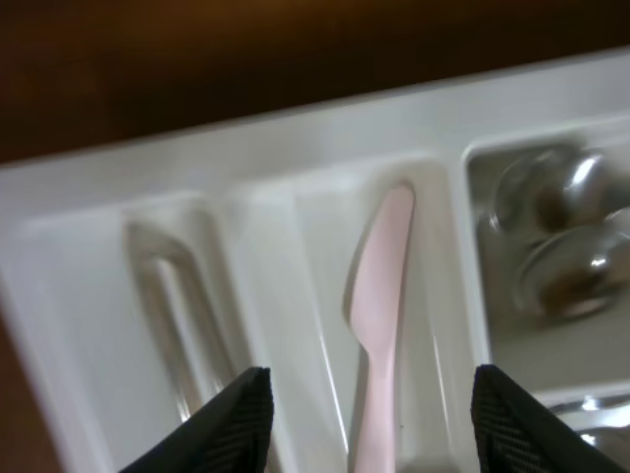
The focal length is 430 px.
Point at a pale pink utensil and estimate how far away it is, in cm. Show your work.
Pixel: (376, 302)
Edges: (351, 327), (396, 330)
Size in the image = √((396 - 351)² + (330 - 327)²) = 45 px
Actual size ≈ 2.2 cm
Distance from the camera = focal length · actual size / size in the image = 430 · 2.2 / 45 = 21.0 cm
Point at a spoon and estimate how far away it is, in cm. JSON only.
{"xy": [579, 270], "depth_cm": 18.2}
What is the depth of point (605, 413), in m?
0.207
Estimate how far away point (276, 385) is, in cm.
21.6
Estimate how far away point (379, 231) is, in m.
0.195
